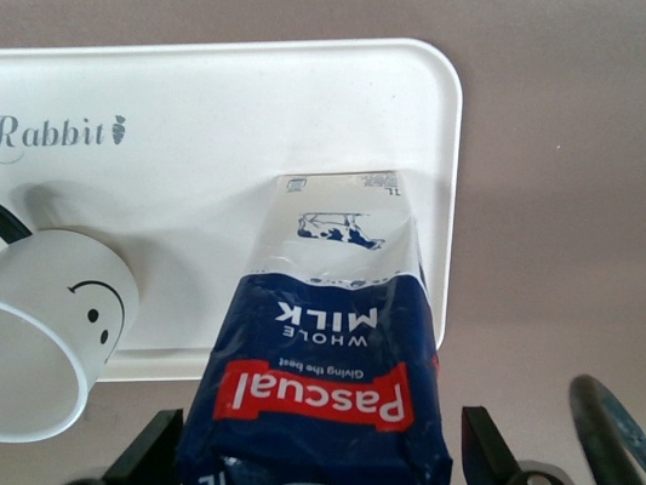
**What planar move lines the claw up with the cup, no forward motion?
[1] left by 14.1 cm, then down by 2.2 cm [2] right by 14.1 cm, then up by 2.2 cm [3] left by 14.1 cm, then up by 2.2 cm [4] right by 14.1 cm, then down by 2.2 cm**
[3]

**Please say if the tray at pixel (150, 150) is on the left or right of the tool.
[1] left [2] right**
[1]

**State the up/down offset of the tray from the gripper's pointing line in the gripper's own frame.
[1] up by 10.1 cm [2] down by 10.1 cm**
[1]

